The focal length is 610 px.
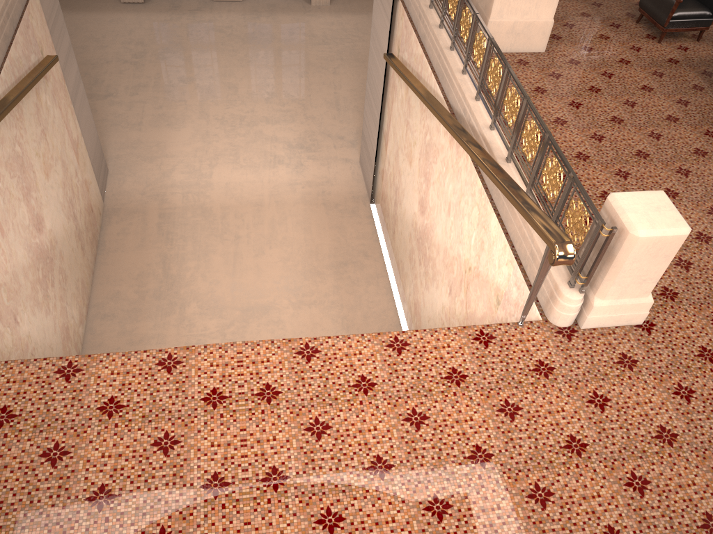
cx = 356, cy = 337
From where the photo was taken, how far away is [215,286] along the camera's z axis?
26.5ft

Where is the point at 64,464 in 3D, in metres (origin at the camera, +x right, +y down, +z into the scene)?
(-1.52, 0.67, 3.20)

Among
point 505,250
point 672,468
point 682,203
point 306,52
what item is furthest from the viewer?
point 306,52

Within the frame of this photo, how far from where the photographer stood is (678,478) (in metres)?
3.41

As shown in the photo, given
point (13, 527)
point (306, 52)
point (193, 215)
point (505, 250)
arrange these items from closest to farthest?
point (13, 527) → point (505, 250) → point (193, 215) → point (306, 52)

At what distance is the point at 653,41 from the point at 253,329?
5.66m

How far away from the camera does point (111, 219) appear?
8747 millimetres

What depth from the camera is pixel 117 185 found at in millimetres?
9219

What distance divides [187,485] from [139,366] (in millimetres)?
850

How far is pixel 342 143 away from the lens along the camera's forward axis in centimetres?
1031

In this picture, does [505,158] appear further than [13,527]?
Yes

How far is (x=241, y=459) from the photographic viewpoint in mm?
3295

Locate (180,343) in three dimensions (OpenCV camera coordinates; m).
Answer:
(-2.14, 0.08, 7.45)

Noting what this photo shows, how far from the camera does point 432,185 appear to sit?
6.34 metres

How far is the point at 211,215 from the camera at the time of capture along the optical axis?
352 inches

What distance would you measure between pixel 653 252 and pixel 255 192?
6.84 m

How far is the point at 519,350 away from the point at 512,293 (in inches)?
29.5

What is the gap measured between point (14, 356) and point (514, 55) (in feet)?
18.5

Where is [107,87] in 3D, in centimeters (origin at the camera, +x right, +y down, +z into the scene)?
(-441, -442, 1086)

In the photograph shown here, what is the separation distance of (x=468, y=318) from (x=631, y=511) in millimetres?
2571

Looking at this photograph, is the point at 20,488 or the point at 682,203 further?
the point at 682,203

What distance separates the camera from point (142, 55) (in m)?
11.6

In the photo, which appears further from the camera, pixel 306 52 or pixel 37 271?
pixel 306 52
